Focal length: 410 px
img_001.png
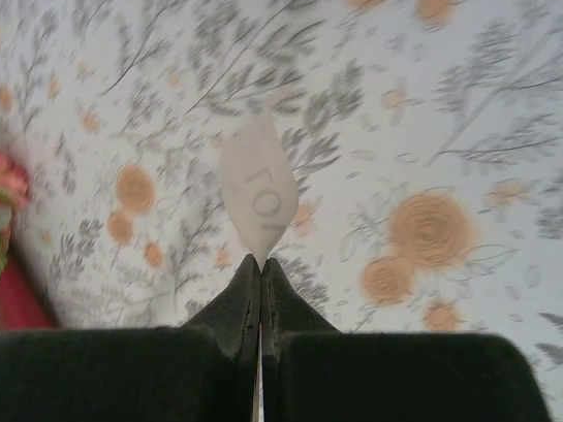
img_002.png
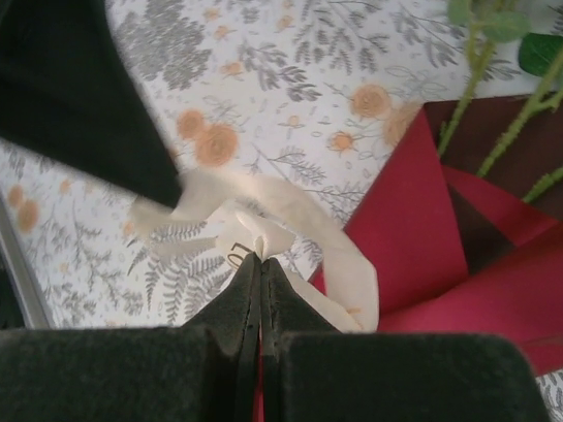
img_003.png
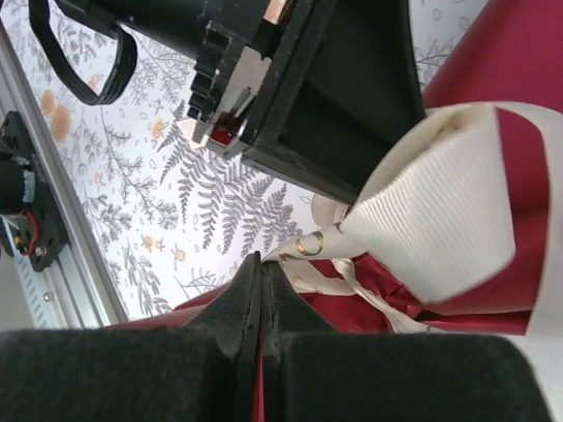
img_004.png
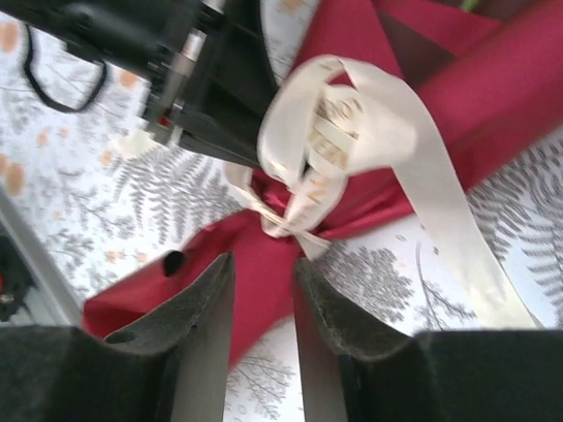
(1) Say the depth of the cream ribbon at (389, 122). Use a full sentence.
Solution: Seen from the camera, the cream ribbon at (389, 122) lies at a depth of 6.8 in.
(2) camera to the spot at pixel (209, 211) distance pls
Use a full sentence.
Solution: The distance from the camera to the spot at pixel (209, 211) is 13.0 in.
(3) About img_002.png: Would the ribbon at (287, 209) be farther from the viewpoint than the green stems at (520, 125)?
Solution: no
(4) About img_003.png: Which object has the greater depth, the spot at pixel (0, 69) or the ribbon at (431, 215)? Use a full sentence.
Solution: Between the spot at pixel (0, 69) and the ribbon at (431, 215), the one lying at greater depth is the spot at pixel (0, 69).
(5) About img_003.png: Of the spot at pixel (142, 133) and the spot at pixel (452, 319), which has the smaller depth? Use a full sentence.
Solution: Comparing the spot at pixel (142, 133) with the spot at pixel (452, 319), the nearer to the camera is the spot at pixel (452, 319).
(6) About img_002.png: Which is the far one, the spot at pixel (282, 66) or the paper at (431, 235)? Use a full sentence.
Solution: Given the spot at pixel (282, 66) and the paper at (431, 235), the farther one from the lens is the spot at pixel (282, 66).
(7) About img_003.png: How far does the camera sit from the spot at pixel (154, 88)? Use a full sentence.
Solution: The range from the camera to the spot at pixel (154, 88) is 13.5 in.
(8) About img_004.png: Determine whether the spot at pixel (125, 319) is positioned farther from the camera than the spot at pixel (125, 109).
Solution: no
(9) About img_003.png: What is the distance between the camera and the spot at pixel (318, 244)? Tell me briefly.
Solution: The depth of the spot at pixel (318, 244) is 5.6 in.
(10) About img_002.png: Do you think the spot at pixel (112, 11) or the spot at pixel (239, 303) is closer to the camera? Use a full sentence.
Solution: Of the spot at pixel (112, 11) and the spot at pixel (239, 303), the camera is closer to the spot at pixel (239, 303).
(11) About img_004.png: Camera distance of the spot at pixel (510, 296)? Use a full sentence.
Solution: Measured from the camera, the spot at pixel (510, 296) is 9.0 in away.
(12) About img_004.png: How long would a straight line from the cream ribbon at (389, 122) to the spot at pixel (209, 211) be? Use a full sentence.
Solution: The actual distance between the cream ribbon at (389, 122) and the spot at pixel (209, 211) is close to 7.6 in.
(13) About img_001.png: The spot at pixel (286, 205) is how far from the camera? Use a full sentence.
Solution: As far as I can tell, the spot at pixel (286, 205) is 5.0 in from the camera.
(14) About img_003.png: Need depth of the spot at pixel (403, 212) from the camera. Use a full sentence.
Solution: The z-distance from the camera to the spot at pixel (403, 212) is 4.5 in.
